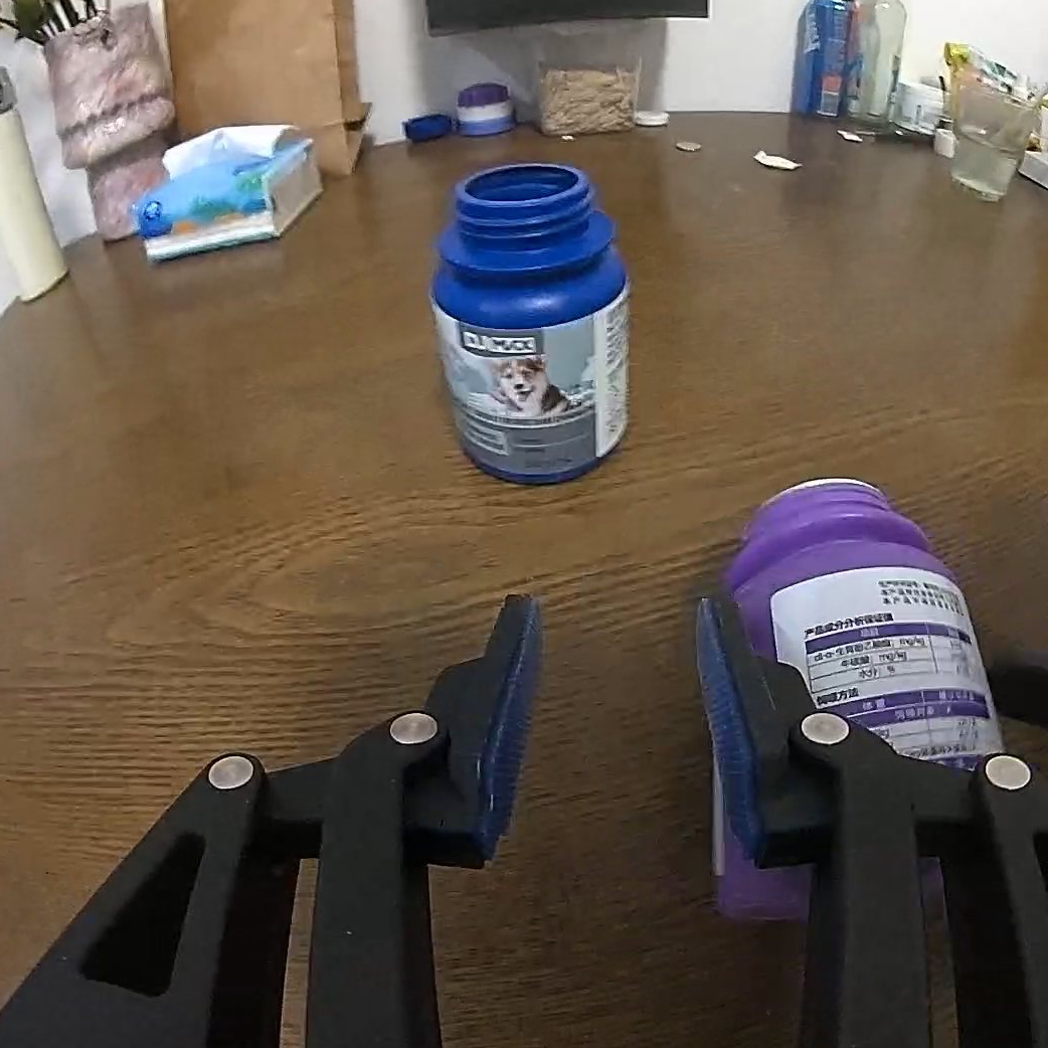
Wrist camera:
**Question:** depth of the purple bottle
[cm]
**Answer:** 11.3 cm

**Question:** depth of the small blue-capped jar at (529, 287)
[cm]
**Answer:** 17.1 cm

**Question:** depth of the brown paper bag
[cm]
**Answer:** 39.7 cm

